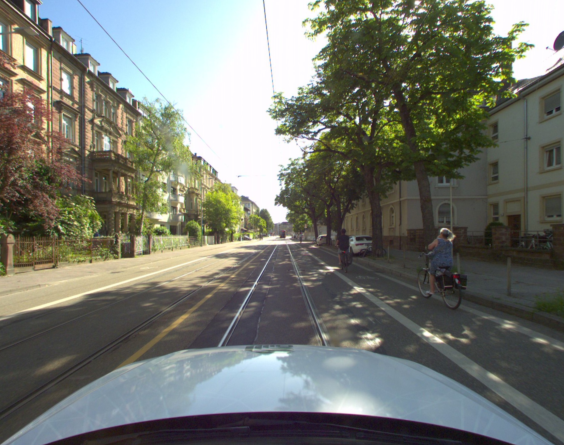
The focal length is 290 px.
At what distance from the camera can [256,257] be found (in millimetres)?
19533

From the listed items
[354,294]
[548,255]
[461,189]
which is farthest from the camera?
[461,189]

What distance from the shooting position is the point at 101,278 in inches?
431

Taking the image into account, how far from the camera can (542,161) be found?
744 inches

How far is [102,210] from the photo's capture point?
79.7 feet

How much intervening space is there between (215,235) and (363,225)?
880 inches

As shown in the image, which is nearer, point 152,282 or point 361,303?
point 361,303

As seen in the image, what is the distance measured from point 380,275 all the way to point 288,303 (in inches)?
241

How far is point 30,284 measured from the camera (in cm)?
919

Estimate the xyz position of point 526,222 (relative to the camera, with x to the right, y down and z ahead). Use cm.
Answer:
(1550, 6, 1990)

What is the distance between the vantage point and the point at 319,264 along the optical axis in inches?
603

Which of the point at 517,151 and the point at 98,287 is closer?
the point at 98,287

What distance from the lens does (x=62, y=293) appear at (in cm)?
811

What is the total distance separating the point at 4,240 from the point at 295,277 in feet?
35.9

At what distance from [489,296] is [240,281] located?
6734mm

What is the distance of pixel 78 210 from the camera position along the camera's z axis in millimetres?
17145

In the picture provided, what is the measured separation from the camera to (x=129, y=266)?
1469 centimetres

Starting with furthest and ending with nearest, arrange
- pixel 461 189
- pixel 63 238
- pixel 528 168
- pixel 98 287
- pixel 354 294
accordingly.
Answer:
pixel 461 189, pixel 528 168, pixel 63 238, pixel 98 287, pixel 354 294

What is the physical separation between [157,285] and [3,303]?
368cm

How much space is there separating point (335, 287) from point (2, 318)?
25.0 ft

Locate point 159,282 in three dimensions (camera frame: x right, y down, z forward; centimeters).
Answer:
(-415, 201, 960)

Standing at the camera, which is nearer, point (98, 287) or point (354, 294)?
point (354, 294)

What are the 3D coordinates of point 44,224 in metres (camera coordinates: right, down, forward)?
(-13.29, 0.13, 15.61)
